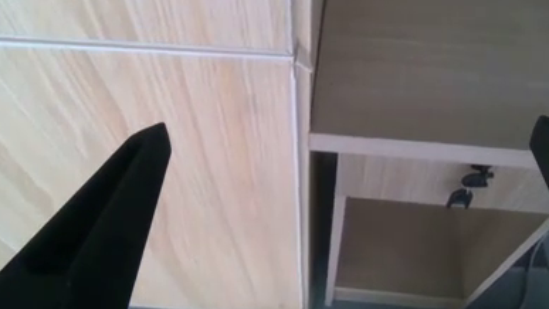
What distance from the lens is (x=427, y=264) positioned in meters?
0.933

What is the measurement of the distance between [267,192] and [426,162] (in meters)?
0.164

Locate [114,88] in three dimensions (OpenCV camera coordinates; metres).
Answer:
(-0.127, -0.051, 0.383)

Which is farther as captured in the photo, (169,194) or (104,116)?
(169,194)

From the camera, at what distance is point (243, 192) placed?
50.4 cm

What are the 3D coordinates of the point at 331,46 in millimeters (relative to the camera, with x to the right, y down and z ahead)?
(57, -110, 484)

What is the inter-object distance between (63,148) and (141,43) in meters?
0.188

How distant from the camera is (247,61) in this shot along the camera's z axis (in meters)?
0.339

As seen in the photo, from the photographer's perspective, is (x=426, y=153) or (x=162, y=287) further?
(x=162, y=287)

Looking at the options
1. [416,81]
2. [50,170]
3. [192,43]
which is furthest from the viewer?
[50,170]

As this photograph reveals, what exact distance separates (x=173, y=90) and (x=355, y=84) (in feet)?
0.575

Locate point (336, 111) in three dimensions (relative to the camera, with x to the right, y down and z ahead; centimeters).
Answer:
(5.7, -3.9, 43.8)

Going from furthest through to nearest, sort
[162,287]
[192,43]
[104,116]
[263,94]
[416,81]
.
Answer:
[162,287] > [416,81] > [104,116] > [263,94] > [192,43]

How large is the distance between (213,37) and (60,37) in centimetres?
11.2

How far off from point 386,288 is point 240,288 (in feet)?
0.994

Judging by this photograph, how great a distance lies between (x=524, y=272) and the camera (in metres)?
1.021

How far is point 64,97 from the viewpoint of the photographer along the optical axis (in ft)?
1.315

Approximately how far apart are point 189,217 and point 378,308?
1.939ft

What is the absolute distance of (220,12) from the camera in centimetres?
30.7

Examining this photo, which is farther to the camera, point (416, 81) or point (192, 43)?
point (416, 81)

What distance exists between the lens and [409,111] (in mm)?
433

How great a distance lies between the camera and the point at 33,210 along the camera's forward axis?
1.997 feet

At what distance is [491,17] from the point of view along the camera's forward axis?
498 mm
